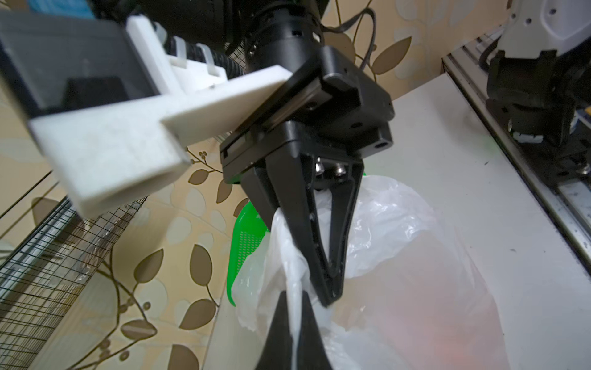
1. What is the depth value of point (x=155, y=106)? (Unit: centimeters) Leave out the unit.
6.4
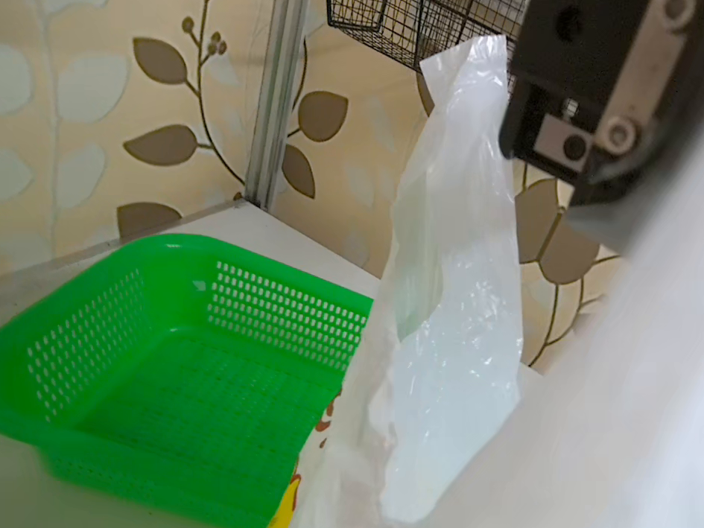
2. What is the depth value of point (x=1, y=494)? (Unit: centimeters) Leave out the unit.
43.6
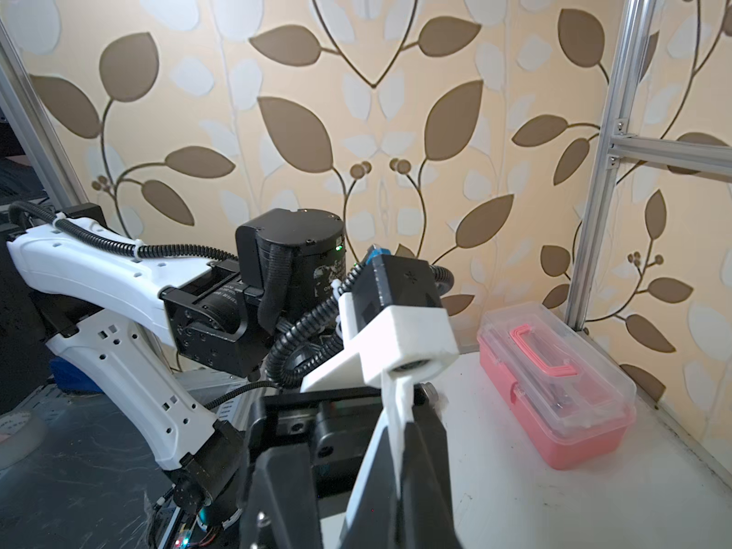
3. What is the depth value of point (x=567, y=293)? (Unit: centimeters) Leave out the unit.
73.6
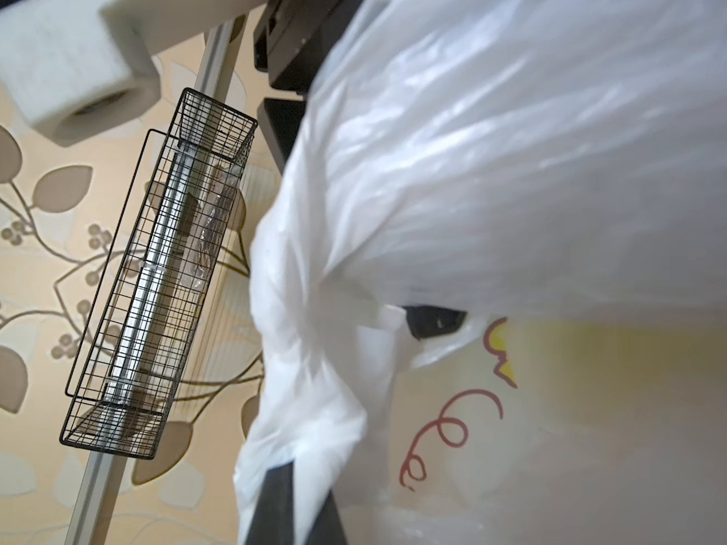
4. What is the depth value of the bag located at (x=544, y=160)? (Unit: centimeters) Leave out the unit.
5.9
